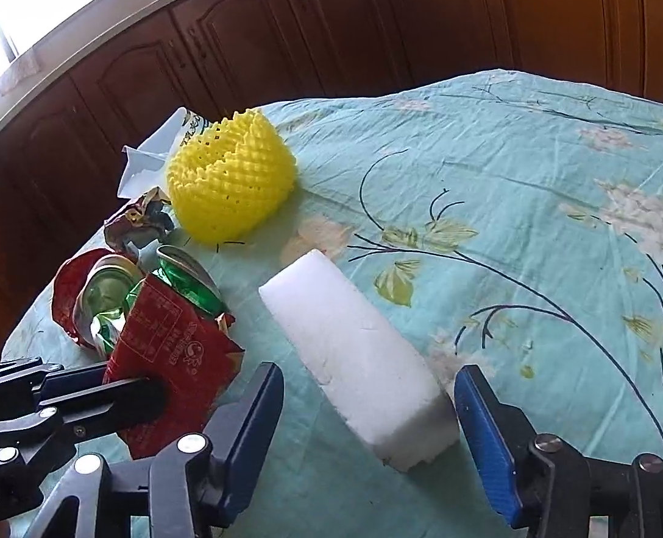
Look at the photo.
* **nearer the camera, the white foam block at (358, 361) or pixel (143, 90):** white foam block at (358, 361)
* **shallower of pixel (264, 401) and pixel (176, 236):** pixel (264, 401)
* **pixel (217, 100) distance from viewpoint (meters):** 1.070
* **true distance pixel (437, 165) to pixel (264, 401) (meters):** 0.204
* **range pixel (217, 100) to the white foam block at (358, 361) (meters):** 1.178
* **depth at pixel (418, 74) (meters):** 1.208
* **range to pixel (437, 165) (meters):** 0.245
* **distance from camera to pixel (364, 50) (meters):** 1.150
